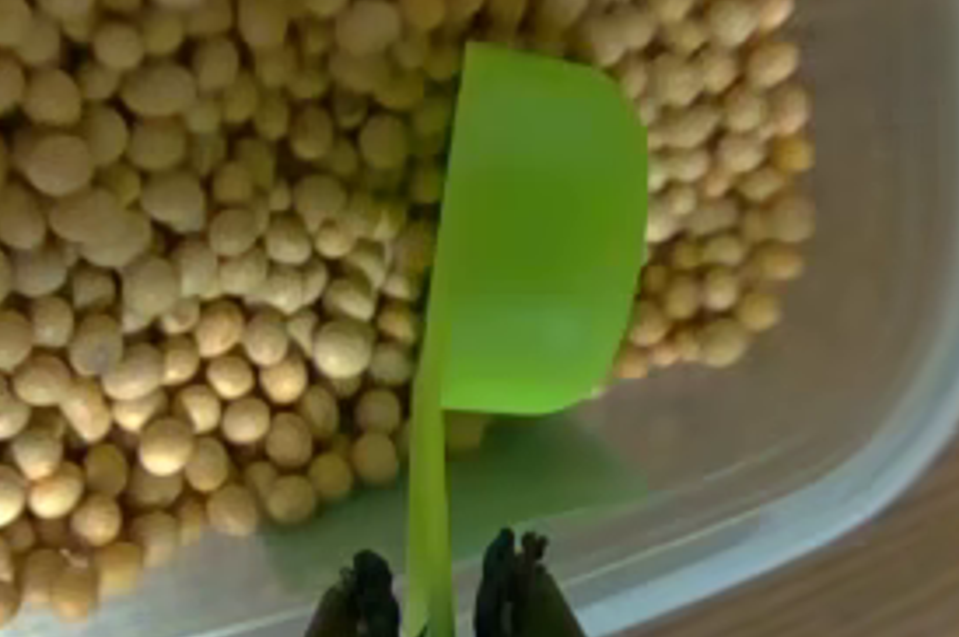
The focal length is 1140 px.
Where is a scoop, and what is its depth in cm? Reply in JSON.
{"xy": [544, 204], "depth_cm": 12.3}
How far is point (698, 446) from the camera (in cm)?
15.0
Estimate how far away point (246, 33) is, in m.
0.130
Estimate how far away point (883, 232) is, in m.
0.148
